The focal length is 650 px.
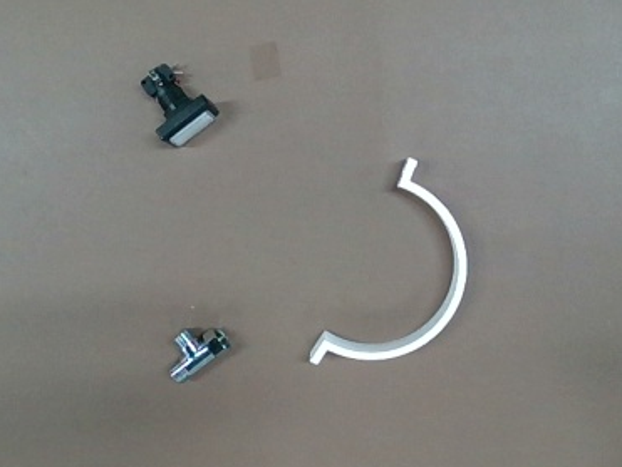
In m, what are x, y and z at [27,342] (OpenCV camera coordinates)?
(-0.262, 0.101, 0.586)

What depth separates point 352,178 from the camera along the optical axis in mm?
563

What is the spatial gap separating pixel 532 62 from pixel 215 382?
0.388 m

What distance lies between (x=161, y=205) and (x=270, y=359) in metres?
0.168

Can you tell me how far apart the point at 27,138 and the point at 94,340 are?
190mm

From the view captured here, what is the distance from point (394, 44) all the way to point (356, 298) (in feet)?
0.716

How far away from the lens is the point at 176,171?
0.568 metres

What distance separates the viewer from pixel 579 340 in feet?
1.863

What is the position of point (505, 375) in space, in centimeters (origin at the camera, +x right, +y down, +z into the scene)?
(17.2, 12.7, 57.3)

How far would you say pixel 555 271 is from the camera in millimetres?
564

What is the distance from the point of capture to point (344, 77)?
1.826ft

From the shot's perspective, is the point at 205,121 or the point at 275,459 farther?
the point at 275,459

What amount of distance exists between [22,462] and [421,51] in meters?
0.522

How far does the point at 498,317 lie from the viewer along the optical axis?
0.569 m

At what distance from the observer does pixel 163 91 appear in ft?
1.795

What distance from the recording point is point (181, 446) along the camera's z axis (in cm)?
58.9

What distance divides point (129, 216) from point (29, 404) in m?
0.204

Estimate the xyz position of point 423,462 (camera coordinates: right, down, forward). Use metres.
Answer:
(0.102, 0.209, 0.582)

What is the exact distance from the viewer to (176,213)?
0.571m
